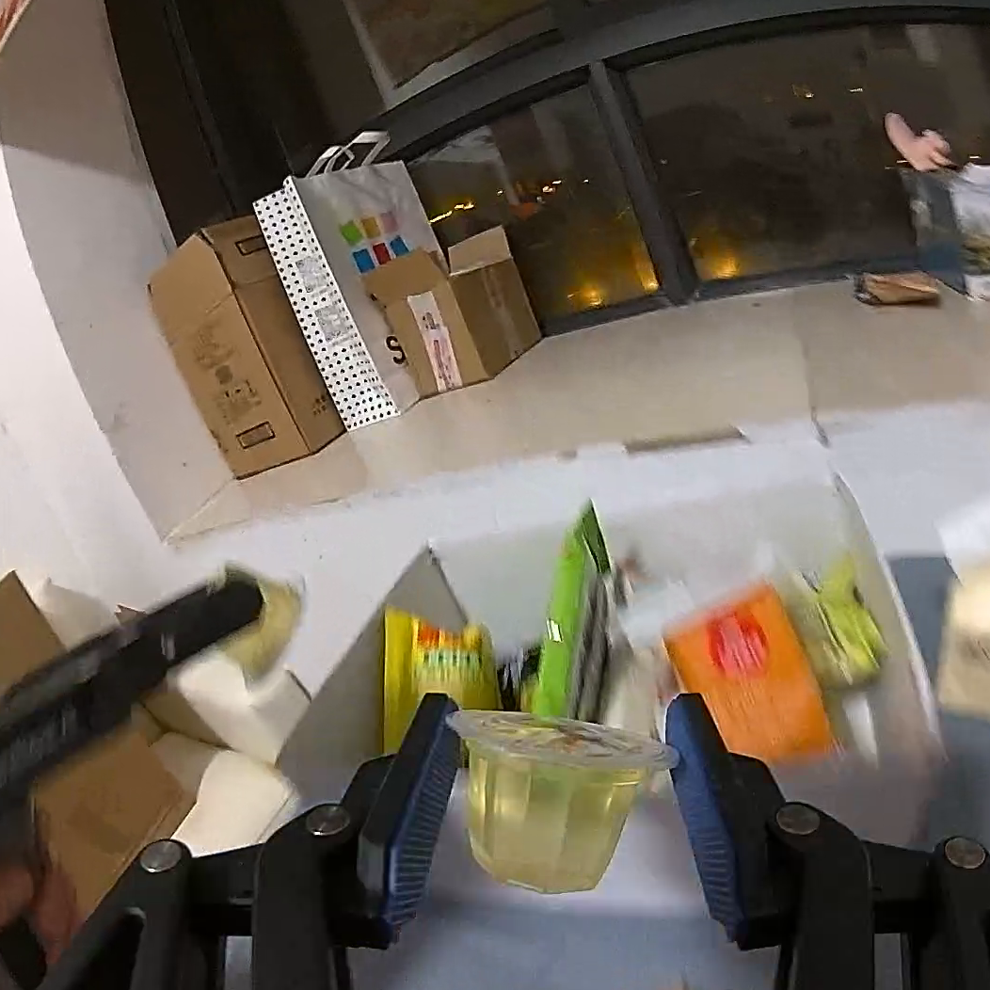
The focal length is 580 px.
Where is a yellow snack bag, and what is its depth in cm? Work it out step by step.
Pixel: (423, 659)
Endpoints: (384, 680), (497, 680)
Apparent size = 497 - 384 = 113 px
Real size ≈ 7.1 cm
Depth = focal length · real size / apparent size = 580 · 7.1 / 113 = 36.4 cm
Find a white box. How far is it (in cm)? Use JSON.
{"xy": [878, 787], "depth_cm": 15.8}
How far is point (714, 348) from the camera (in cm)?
56.2
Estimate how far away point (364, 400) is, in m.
0.803
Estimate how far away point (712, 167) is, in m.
0.703
